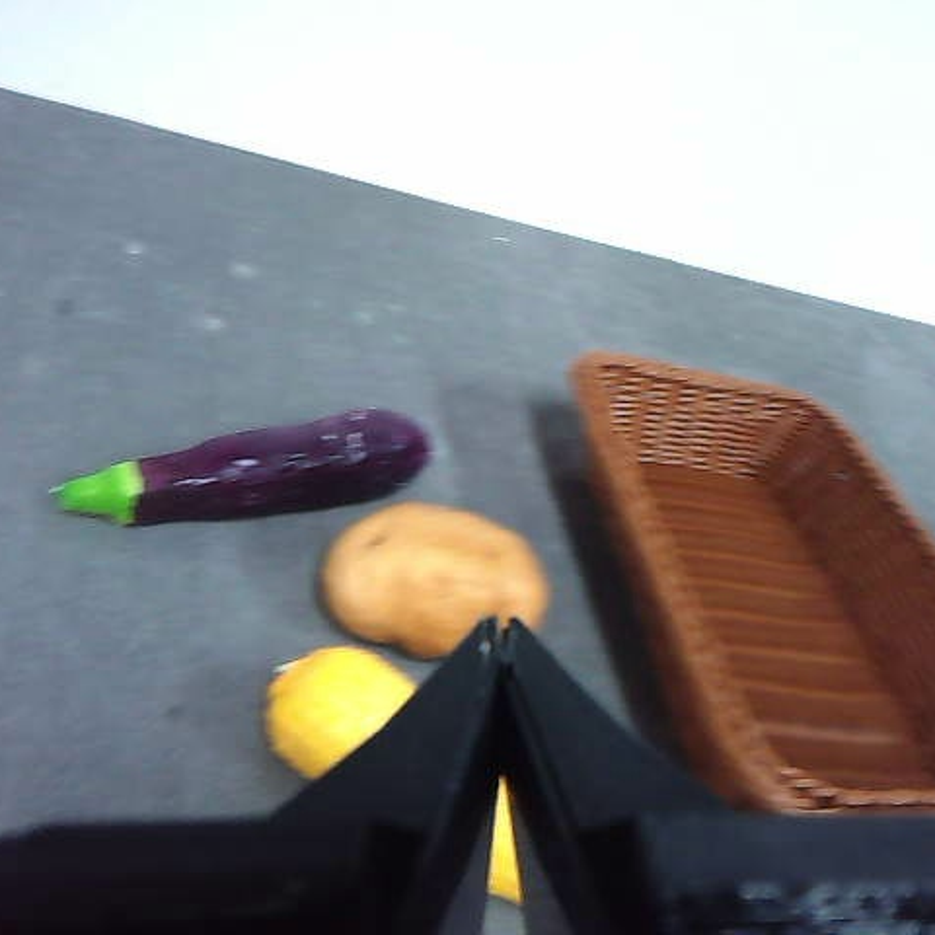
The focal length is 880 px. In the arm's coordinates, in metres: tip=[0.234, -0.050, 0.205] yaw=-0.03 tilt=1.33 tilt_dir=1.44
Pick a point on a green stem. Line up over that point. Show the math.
Green stem: at (104, 493)
Spot straight below the gripper: below the image
Offset right in the image ≈ -0.110 m
Offset up in the image ≈ 0.198 m
Image right, in the arm's axes = (cos(yaw), sin(yaw)) = (cos(-0.03), sin(-0.03)) = (1.000, -0.030)
Image up, in the arm's axes = (-sin(yaw), cos(yaw)) = (0.030, 1.000)
Move = offset right × image right + offset up × image up = -0.110 × (1.000, -0.030) + 0.198 × (0.030, 1.000) = (-0.104, 0.201) m
Goal = tip + move = (0.234, -0.050) + (-0.104, 0.201) = (0.130, 0.151) m
Distance to move = √((-0.104)² + 0.201²) = 0.226 m
Lined up before moving (within 0.02 m)? 0.226 ≥ 0.02, so no
